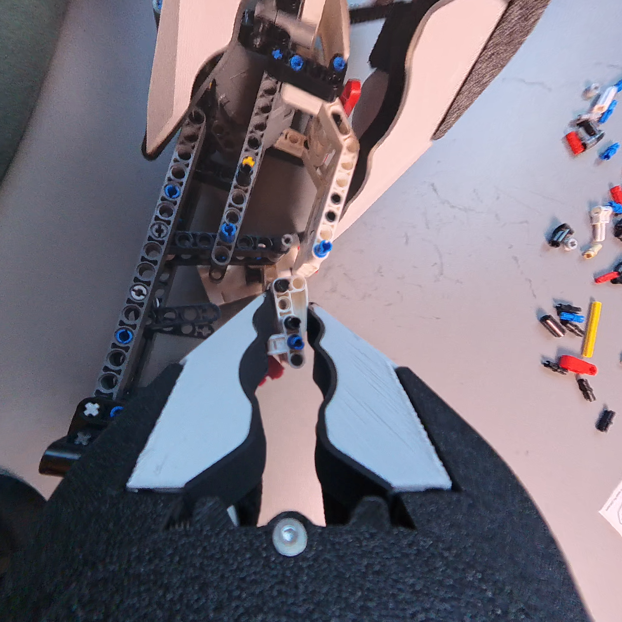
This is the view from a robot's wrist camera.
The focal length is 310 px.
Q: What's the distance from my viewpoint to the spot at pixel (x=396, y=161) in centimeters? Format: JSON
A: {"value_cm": 14.1}
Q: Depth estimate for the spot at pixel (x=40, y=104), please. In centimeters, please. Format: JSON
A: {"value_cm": 16.4}
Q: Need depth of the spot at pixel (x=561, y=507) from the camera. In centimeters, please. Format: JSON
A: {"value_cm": 21.9}
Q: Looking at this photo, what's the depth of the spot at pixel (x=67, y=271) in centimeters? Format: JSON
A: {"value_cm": 15.9}
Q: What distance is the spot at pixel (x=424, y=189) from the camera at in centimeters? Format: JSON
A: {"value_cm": 21.3}
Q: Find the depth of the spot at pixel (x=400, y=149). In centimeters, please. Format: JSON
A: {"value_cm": 13.8}
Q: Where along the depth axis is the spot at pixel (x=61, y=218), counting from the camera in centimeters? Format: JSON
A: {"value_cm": 16.1}
